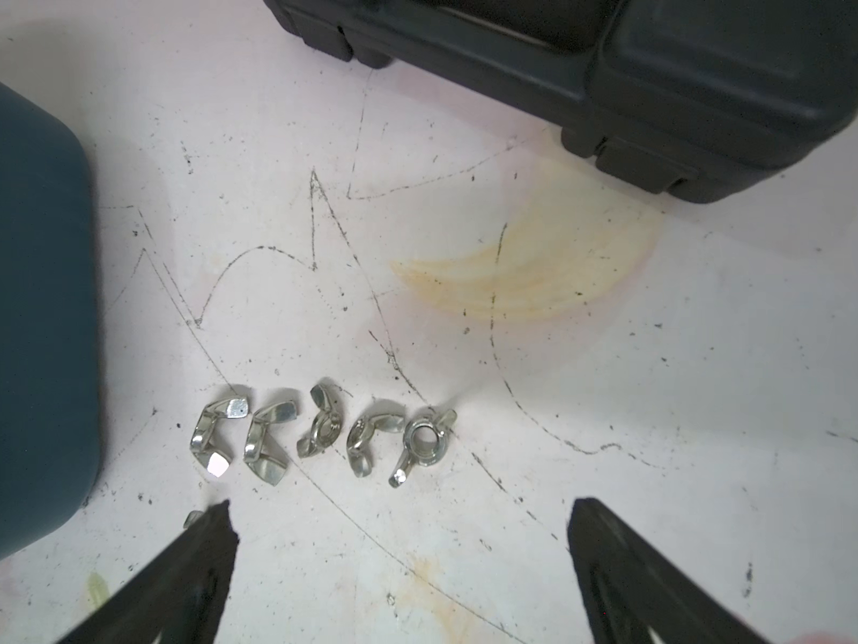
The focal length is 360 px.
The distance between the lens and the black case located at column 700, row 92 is 11 cm.
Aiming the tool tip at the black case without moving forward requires 9 cm right and 10 cm up.
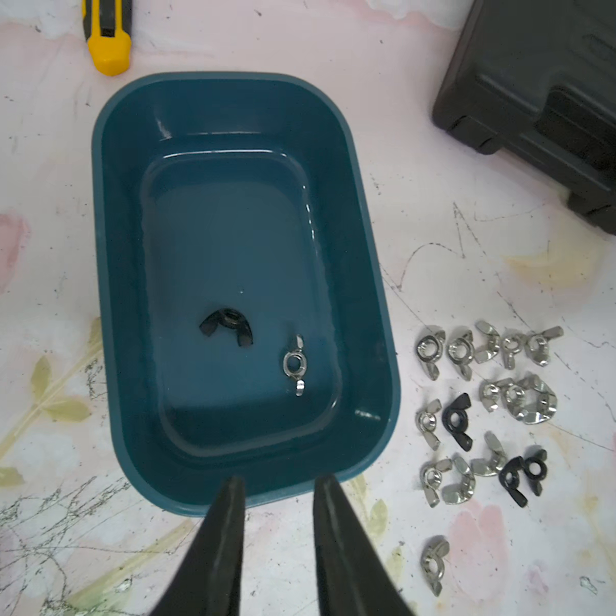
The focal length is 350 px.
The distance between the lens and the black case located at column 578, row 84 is 29 cm.
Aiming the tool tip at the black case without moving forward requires 25 cm right and 11 cm up.
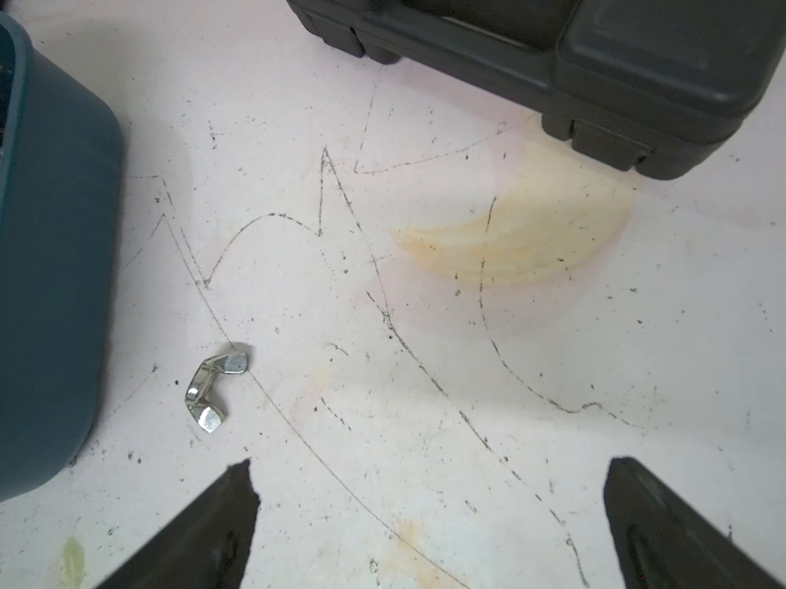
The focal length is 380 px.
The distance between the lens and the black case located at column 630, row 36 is 13 cm.
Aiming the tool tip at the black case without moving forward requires 7 cm right and 10 cm up.
